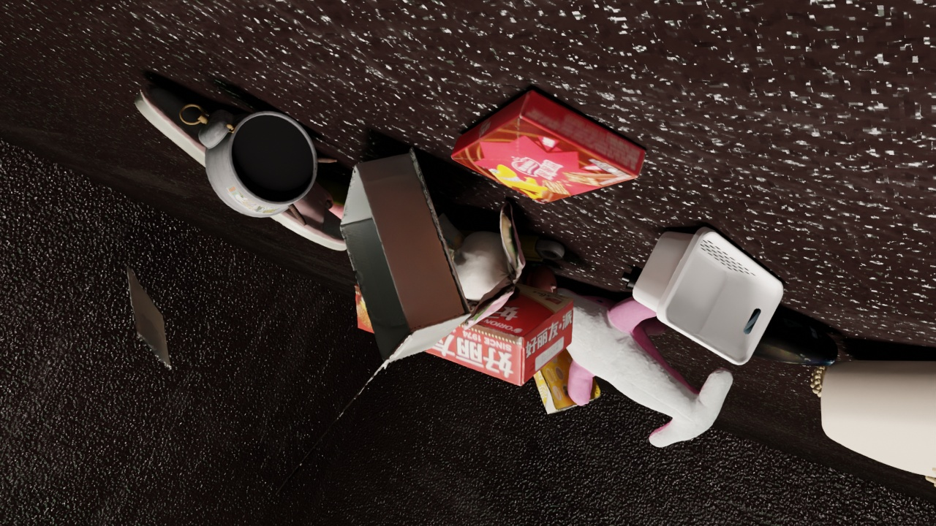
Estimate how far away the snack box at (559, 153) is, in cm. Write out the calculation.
Endpoints: (497, 110), (633, 179)
Real size ≈ 10.8 cm
Apparent size = √((633 - 497)² + (179 - 110)²) = 153 px
Focal length ≈ 670 px
Depth = focal length · real size / apparent size = 670 · 10.8 / 153 = 47.3 cm
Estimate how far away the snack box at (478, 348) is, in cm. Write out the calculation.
Endpoints: (358, 326), (571, 326)
Real size ≈ 24.5 cm
Apparent size = 571 - 358 = 213 px
Depth = focal length · real size / apparent size = 670 · 24.5 / 213 = 77.1 cm
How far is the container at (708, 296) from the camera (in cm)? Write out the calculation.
Endpoints: (650, 254), (768, 323)
Real size ≈ 11.5 cm
Apparent size = √((768 - 650)² + (323 - 254)²) = 137 px
Depth = focal length · real size / apparent size = 670 · 11.5 / 137 = 56.2 cm
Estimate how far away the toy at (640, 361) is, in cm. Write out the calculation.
Endpoints: (558, 290), (732, 385)
Real size ≈ 26.3 cm
Apparent size = √((732 - 558)² + (385 - 290)²) = 198 px
Depth = focal length · real size / apparent size = 670 · 26.3 / 198 = 89.0 cm
